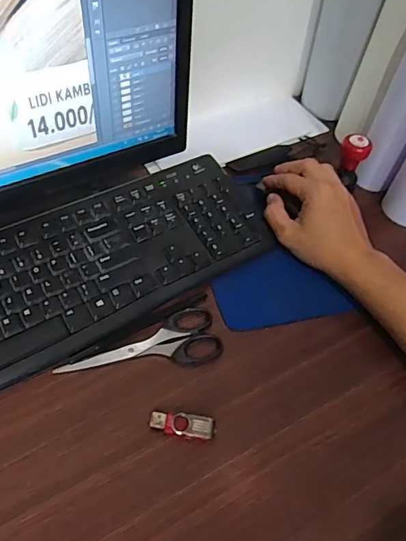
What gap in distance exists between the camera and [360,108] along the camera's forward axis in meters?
0.61

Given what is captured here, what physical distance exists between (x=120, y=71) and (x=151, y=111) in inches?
2.26

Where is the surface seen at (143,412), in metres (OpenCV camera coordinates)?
(-0.051, 0.122, 0.406)

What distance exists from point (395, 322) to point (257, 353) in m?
0.13

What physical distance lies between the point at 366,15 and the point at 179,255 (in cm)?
37.8

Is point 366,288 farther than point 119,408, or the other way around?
point 366,288

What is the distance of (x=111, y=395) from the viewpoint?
0.41 metres

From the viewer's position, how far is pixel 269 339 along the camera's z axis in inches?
18.48

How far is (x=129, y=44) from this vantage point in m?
0.39

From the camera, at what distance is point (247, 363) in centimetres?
44.9

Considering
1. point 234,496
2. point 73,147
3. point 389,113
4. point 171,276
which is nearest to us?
point 234,496

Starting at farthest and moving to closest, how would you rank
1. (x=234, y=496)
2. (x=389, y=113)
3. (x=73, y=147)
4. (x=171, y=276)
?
1. (x=389, y=113)
2. (x=171, y=276)
3. (x=73, y=147)
4. (x=234, y=496)

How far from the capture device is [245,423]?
0.41 metres

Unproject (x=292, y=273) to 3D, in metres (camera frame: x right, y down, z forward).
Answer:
(0.097, 0.003, 0.512)

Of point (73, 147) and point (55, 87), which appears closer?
point (55, 87)

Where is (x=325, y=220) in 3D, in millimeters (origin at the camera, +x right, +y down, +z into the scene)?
(125, -51, 487)

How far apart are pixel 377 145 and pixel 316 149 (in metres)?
0.08

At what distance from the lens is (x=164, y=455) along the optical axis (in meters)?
0.39

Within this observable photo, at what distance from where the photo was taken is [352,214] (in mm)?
498

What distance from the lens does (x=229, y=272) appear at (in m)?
0.50

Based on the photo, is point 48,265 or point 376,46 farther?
point 376,46

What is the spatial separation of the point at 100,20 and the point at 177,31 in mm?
74

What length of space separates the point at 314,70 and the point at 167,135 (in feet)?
1.02
